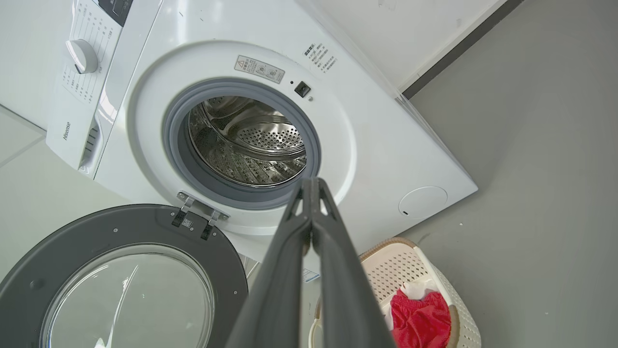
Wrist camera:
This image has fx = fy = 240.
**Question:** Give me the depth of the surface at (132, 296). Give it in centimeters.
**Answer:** 46.9cm.

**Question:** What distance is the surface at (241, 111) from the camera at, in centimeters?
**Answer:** 84.1cm.

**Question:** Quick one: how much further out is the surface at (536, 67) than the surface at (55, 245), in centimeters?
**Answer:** 18.0cm.

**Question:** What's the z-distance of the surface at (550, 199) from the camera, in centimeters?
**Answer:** 44.8cm.

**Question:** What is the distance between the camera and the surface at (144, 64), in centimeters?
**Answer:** 39.8cm.

